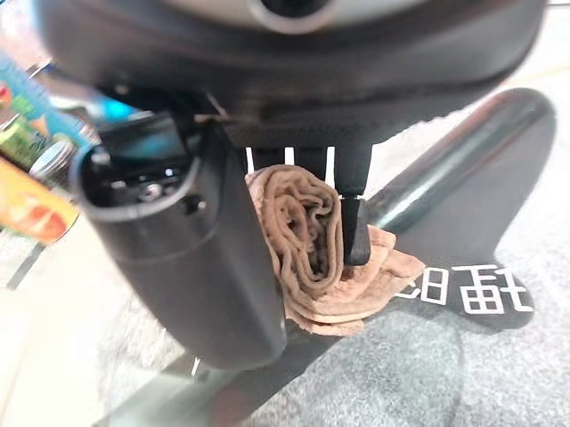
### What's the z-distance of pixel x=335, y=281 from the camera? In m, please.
Close to 0.098 metres.

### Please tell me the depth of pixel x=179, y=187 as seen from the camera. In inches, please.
About 2.0 inches from the camera.

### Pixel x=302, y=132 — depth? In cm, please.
Close to 7.2 centimetres.

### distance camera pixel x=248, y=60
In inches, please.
That's 1.7 inches.

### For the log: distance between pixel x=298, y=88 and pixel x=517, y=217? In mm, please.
About 168 millimetres, straight-line.

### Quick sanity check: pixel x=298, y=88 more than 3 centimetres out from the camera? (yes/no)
yes

